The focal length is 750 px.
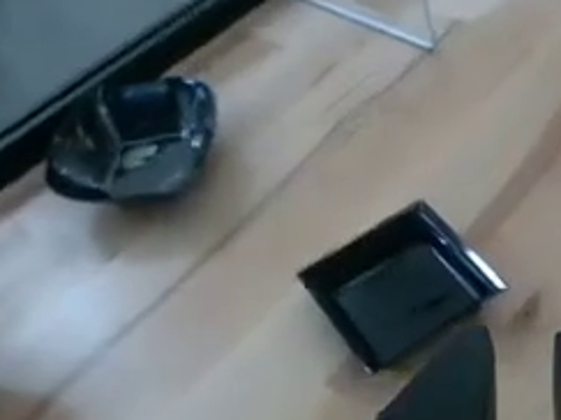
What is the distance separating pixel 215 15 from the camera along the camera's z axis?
1.596 feet

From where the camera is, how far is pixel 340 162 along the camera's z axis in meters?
0.376

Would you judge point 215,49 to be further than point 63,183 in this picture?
Yes

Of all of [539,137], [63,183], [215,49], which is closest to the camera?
[539,137]

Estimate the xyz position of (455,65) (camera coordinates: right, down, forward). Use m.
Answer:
(0.096, -0.080, 0.405)

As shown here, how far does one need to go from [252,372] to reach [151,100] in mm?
167

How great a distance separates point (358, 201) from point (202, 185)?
84 mm

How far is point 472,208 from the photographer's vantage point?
33.0 cm

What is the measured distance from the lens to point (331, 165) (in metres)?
0.376

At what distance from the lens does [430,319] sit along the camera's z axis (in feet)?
0.933

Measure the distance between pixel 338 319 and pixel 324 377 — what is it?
2.3 centimetres

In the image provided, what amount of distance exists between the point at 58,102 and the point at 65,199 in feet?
0.201

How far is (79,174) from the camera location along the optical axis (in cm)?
37.9

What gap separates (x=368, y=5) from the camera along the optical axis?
18.39 inches

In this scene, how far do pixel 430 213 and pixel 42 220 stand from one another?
20.1cm

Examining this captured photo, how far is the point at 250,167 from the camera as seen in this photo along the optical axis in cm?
39.1

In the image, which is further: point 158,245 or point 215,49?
point 215,49

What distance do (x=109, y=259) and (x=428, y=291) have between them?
0.157m

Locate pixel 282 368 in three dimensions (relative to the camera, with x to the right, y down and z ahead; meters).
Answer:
(0.002, 0.063, 0.302)

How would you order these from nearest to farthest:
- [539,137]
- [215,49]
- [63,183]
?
[539,137], [63,183], [215,49]

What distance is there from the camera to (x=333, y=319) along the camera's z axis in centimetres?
29.1

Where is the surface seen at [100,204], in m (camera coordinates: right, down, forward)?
(-0.086, -0.002, 0.404)
